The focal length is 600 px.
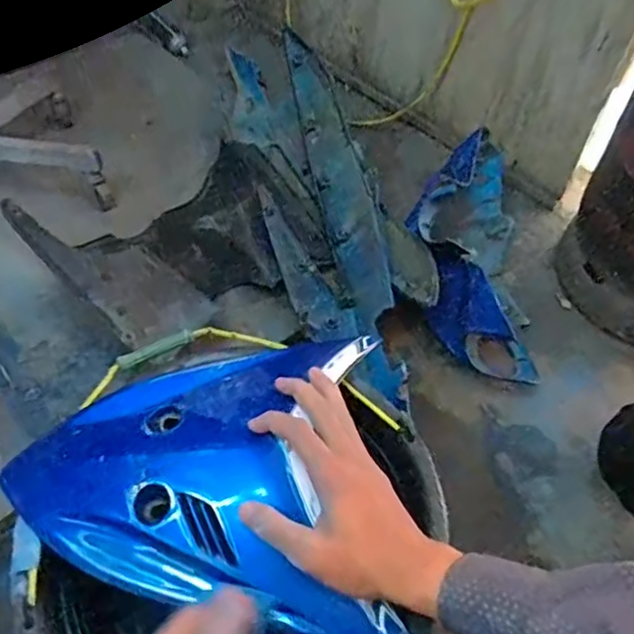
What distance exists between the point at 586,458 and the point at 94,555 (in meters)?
0.608

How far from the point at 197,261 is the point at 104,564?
1.855 ft

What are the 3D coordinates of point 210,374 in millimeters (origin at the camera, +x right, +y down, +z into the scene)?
(-96, 51, 536)

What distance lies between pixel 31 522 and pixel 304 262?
0.535 meters

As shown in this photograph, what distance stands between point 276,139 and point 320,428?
82.5 centimetres

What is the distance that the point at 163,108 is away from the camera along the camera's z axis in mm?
1269

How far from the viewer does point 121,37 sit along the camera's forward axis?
1246 millimetres

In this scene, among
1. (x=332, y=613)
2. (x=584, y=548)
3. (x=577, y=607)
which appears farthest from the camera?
(x=584, y=548)

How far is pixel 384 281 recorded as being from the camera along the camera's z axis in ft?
2.770

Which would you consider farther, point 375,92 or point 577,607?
point 375,92

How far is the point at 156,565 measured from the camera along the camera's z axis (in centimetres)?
43.6

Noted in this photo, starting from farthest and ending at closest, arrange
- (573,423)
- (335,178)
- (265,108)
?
(265,108)
(335,178)
(573,423)

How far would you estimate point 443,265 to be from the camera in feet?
2.750

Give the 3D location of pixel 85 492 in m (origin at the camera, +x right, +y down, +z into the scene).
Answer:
(-0.181, 0.137, 0.466)

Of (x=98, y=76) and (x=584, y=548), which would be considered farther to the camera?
(x=98, y=76)

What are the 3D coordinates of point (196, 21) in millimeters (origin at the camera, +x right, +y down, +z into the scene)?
(-327, -804, 1623)

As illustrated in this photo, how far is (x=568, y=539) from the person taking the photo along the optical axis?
714 mm

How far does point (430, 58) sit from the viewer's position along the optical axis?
1.139 metres

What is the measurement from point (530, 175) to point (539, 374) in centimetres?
39.8

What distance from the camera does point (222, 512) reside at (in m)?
0.442

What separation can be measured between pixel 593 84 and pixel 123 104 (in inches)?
35.31

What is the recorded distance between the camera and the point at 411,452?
0.507 m

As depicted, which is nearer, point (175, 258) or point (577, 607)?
point (577, 607)
